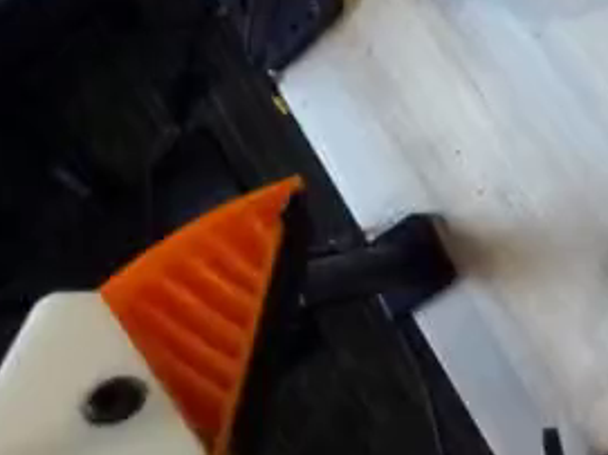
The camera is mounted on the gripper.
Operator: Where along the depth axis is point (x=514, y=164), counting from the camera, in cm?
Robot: 43.9 centimeters.
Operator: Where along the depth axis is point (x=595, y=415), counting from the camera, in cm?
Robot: 41.7 centimeters.
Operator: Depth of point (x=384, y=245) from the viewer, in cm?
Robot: 44.6 centimeters.
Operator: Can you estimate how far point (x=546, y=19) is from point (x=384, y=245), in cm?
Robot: 15.1 centimeters.
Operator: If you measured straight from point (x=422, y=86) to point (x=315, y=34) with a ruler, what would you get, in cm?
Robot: 8.0 centimeters.
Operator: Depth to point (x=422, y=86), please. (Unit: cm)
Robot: 46.9 centimeters.
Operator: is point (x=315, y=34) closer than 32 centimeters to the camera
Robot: No.
